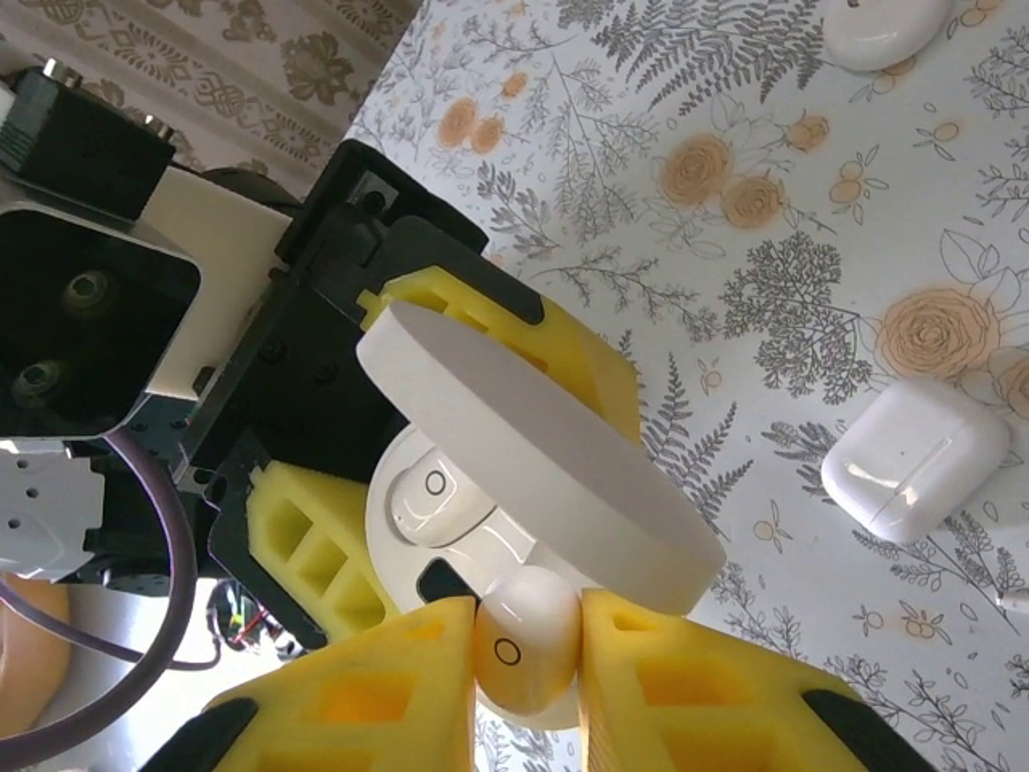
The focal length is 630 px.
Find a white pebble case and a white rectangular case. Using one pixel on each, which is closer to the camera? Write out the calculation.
White pebble case: pixel (877, 29), depth ≈ 27.0 cm
White rectangular case: pixel (914, 459), depth ≈ 22.4 cm
Comparison: 22.4 < 27.0
Closer: white rectangular case
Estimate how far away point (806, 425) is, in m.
0.271
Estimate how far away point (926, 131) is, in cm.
26.6
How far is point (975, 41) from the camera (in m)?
0.262
